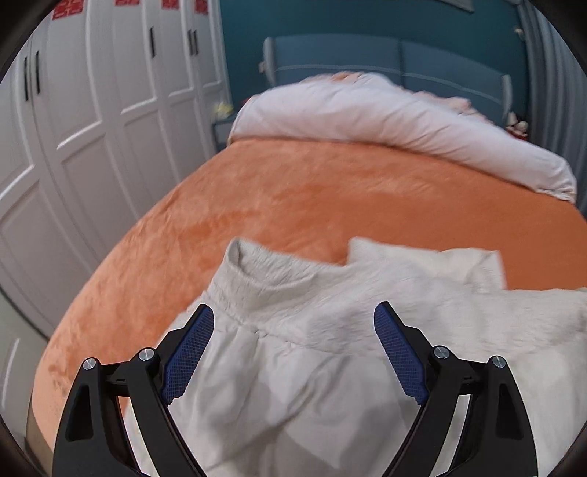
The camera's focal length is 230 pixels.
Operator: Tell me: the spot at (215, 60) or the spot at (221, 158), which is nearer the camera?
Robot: The spot at (221, 158).
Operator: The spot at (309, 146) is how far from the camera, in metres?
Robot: 0.723 m.
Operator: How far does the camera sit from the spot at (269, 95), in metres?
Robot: 0.756 m.
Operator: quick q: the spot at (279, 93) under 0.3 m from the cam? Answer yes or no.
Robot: No.
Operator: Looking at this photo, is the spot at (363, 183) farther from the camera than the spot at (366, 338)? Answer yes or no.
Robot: Yes.
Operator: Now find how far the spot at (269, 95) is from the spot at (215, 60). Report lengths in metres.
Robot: 1.177 m.
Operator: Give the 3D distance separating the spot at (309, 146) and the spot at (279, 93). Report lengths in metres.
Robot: 0.283 m.
